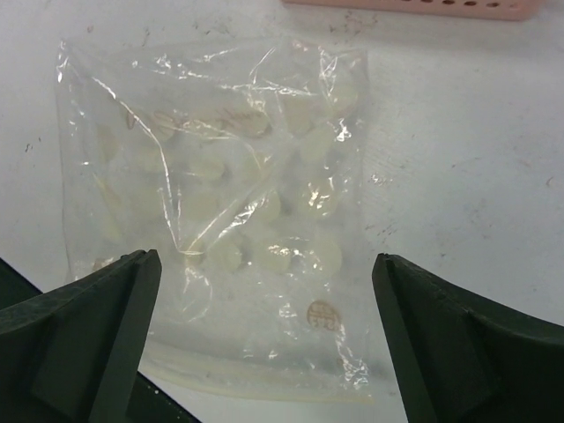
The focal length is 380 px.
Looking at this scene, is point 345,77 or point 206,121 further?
point 206,121

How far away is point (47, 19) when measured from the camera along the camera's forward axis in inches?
14.49

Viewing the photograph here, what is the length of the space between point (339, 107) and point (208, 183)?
0.417ft

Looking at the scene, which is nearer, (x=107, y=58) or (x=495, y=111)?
(x=495, y=111)

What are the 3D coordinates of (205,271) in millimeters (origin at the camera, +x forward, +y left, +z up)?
(328, 66, -52)

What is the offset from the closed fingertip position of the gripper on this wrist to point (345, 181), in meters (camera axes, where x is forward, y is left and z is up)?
(0.157, -0.057, 0.042)

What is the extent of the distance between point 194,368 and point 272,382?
0.07 metres

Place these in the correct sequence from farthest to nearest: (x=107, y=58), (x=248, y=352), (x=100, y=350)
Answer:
(x=107, y=58)
(x=248, y=352)
(x=100, y=350)

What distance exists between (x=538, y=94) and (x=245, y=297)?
0.27m

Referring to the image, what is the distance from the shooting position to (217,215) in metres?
0.33

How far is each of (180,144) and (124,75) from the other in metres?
0.09

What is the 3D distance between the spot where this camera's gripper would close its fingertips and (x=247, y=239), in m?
0.17

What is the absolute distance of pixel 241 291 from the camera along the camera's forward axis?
12.64 inches

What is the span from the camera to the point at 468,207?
11.33 inches

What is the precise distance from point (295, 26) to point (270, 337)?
25.8 centimetres

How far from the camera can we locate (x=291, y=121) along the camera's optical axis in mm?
316

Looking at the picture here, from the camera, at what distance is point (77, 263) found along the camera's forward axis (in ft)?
1.16

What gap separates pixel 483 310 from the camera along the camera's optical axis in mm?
88

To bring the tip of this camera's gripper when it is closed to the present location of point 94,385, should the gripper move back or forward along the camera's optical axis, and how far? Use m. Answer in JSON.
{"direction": "back", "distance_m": 0.055}

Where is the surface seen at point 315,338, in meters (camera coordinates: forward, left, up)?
(0.308, -0.026, -0.102)

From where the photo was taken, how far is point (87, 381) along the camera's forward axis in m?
0.09

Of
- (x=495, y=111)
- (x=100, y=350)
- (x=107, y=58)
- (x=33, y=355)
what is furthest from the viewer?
(x=107, y=58)

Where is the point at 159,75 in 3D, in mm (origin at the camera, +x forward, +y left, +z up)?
(342, 110, 123)

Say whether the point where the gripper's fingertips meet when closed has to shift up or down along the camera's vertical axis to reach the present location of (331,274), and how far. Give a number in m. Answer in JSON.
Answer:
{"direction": "down", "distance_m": 0.032}

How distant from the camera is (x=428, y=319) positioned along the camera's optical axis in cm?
9.9

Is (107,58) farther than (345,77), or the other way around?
(107,58)

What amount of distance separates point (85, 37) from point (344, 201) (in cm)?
29.1
